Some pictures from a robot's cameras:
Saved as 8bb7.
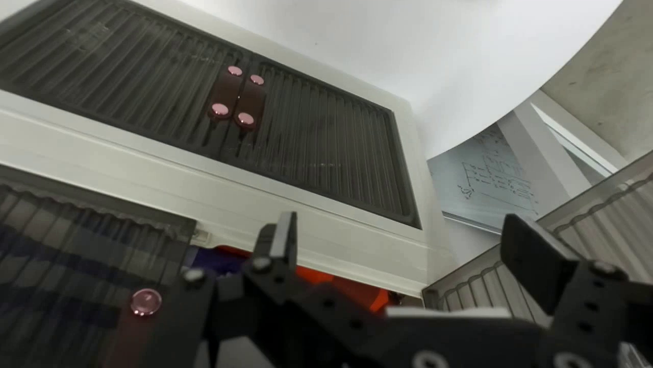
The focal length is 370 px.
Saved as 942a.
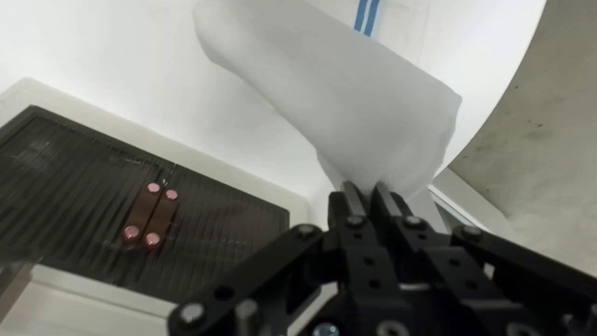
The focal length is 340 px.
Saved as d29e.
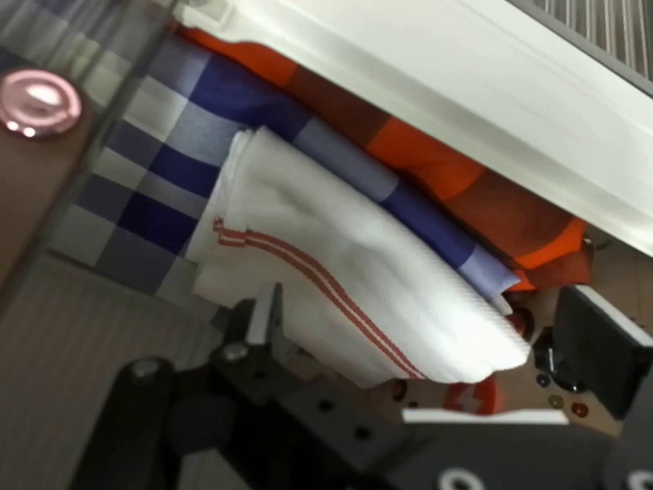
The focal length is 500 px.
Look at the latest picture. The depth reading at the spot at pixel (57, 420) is 13.3 inches.
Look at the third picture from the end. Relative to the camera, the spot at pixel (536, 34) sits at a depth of 18.9 inches.
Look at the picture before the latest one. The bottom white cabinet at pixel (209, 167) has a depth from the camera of 21.7 inches.
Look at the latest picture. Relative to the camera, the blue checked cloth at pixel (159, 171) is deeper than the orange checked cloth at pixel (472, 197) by 2.3 inches.
